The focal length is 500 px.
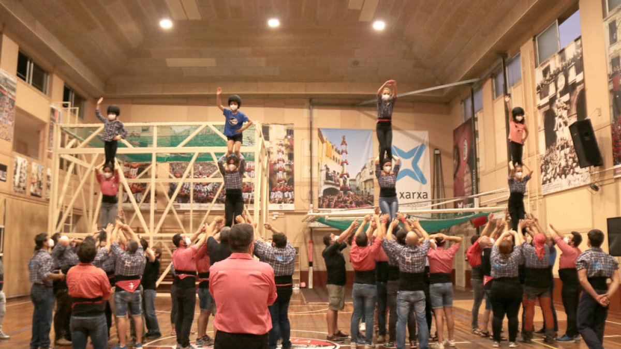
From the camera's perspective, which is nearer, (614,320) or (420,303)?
(420,303)

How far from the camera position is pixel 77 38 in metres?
16.7

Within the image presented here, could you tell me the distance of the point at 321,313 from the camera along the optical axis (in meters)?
12.5

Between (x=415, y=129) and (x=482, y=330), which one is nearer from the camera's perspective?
(x=482, y=330)

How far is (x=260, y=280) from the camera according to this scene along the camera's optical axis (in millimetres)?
3877

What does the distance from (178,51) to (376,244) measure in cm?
1372

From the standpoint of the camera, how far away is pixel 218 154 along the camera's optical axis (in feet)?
59.6

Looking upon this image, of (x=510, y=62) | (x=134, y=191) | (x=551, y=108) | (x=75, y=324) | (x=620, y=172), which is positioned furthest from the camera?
(x=134, y=191)

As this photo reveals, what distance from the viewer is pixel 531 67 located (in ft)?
48.6

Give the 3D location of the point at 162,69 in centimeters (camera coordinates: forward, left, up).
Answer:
(1962, 576, 410)

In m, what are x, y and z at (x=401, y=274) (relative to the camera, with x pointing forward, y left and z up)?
(7.38, -1.33, -1.47)

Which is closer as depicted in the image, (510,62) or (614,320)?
(614,320)

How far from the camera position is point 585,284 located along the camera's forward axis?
5.83 metres

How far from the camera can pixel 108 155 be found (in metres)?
10.3

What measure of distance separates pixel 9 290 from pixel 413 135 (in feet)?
50.5

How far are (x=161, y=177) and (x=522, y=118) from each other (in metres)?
14.3

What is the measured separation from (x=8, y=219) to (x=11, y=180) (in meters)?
1.19

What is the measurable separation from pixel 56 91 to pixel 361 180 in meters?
11.6

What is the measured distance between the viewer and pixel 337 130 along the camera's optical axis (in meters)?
20.6

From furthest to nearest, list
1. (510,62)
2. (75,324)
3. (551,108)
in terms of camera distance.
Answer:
(510,62) → (551,108) → (75,324)

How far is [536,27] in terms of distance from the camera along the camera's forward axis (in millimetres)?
14562

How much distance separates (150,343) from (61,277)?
190cm

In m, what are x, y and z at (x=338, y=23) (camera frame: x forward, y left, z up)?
(17.83, -1.00, 5.35)
